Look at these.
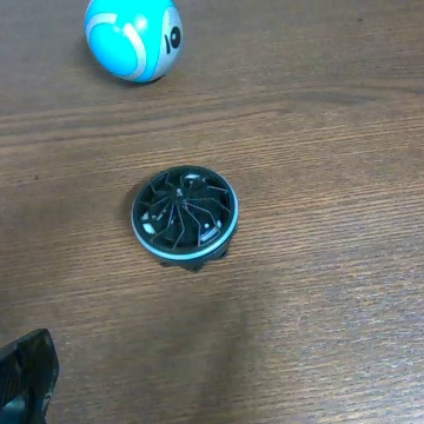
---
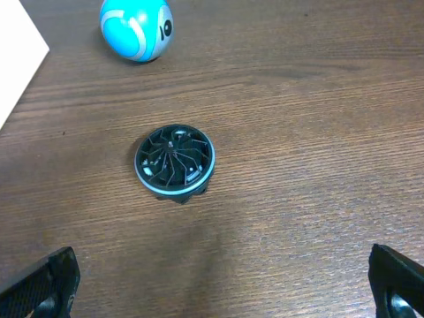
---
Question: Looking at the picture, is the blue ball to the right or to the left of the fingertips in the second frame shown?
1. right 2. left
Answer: 2.

